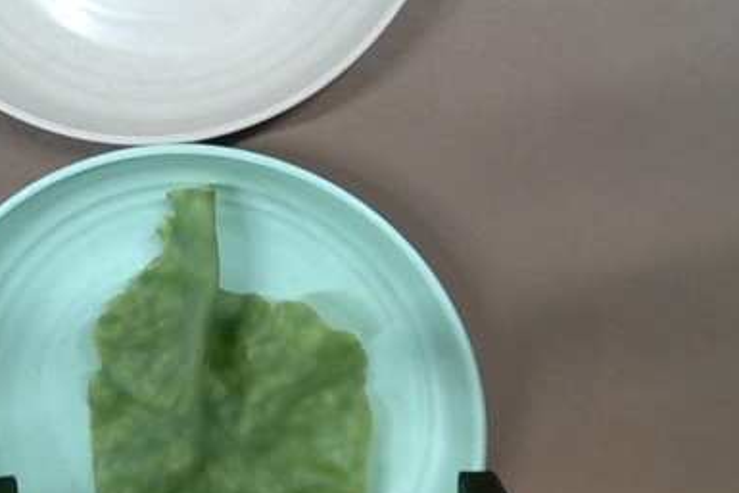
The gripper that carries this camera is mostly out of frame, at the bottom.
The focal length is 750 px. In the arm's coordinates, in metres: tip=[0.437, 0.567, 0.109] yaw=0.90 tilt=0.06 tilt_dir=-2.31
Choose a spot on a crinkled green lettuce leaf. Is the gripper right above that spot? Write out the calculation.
Crinkled green lettuce leaf: at (229, 398)
Going straight down, the gripper lands at: (273, 360)
Offset right in the image ≈ -0.016 m
Offset up in the image ≈ -0.014 m
Image right, in the arm's axes = (cos(yaw), sin(yaw)) = (cos(0.90), sin(0.90)) = (0.622, 0.783)
Image up, in the arm's axes = (-sin(yaw), cos(yaw)) = (-0.783, 0.622)
Move = offset right × image right + offset up × image up = -0.016 × (0.622, 0.783) + (-0.014) × (-0.783, 0.622) = (0.001, -0.021) m
Goal = tip + move = (0.437, 0.567) + (0.001, -0.021) = (0.438, 0.546) m
Length of the move = √(0.001² + (-0.021)²) = 0.021 m
Lined up (within 0.02 m)? 0.021 ≥ 0.02, so no
